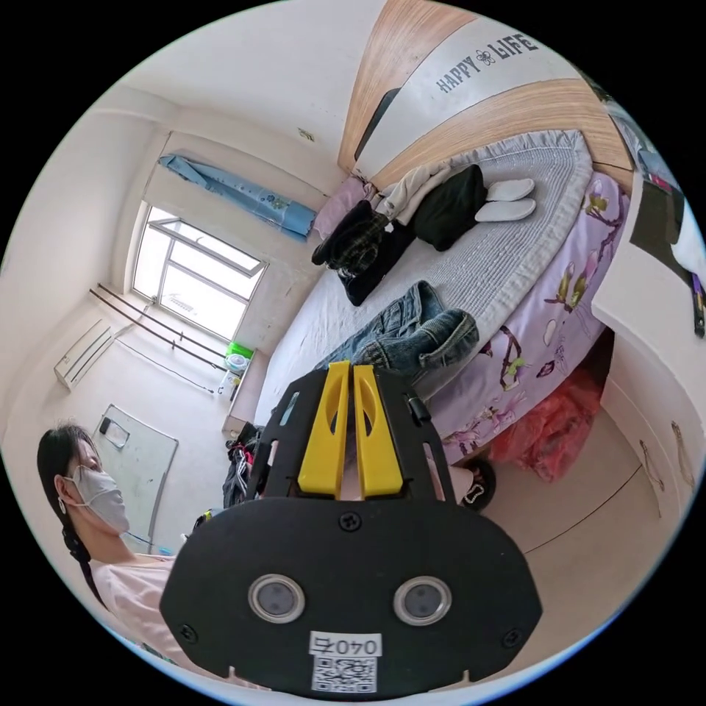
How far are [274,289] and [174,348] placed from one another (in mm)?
1665

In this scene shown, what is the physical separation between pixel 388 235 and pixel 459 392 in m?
0.619

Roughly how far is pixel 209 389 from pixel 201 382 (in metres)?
0.148

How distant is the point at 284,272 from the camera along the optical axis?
2.259 meters

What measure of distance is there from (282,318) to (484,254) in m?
2.593

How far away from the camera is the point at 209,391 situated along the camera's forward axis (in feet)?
7.231

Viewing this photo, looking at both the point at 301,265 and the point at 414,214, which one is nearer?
the point at 414,214

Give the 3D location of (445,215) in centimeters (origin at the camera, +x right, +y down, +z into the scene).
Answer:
(23.7, -38.1, 43.8)

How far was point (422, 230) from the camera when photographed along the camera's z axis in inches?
19.99

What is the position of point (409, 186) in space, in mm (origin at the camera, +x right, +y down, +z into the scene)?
(190, -603, 554)

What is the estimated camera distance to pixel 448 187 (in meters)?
0.436

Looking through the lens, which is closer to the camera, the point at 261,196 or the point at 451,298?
the point at 451,298

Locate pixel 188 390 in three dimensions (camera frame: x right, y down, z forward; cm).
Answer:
(-205.4, 37.5, 204.5)

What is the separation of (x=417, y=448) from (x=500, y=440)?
508mm

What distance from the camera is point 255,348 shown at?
2.836m

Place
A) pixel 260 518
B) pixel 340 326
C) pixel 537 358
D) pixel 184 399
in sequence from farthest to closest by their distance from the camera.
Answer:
1. pixel 184 399
2. pixel 340 326
3. pixel 537 358
4. pixel 260 518

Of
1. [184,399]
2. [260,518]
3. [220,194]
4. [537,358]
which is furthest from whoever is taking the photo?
[184,399]

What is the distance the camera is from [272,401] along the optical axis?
1.517 m

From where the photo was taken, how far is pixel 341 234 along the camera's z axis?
600 millimetres

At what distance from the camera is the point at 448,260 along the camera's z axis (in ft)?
1.433

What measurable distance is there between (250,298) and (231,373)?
39.72 inches

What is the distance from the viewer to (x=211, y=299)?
2540 mm

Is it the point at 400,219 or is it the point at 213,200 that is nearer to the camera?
the point at 400,219
